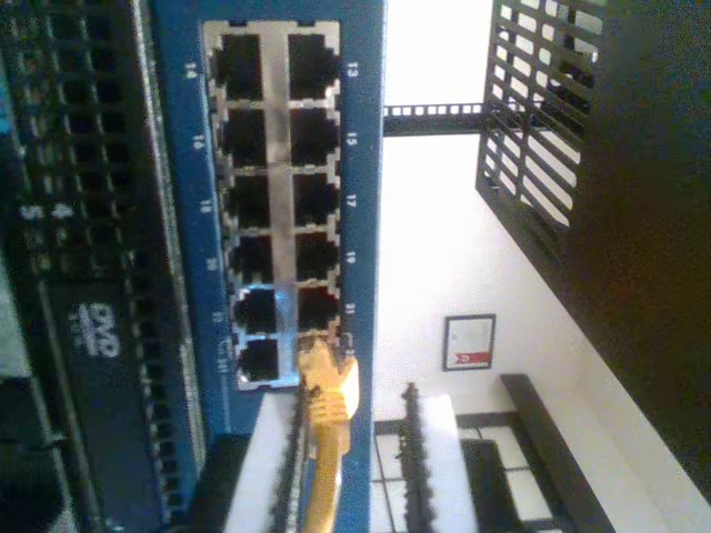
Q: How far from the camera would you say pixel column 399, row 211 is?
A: 381.3 centimetres
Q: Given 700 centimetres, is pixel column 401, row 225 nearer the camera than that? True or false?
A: true
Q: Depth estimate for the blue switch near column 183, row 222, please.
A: 14.4 centimetres
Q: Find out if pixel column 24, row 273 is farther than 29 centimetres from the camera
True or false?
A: false
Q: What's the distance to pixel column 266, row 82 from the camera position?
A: 13.3 centimetres
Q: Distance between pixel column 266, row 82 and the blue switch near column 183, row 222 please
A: 3.5 centimetres
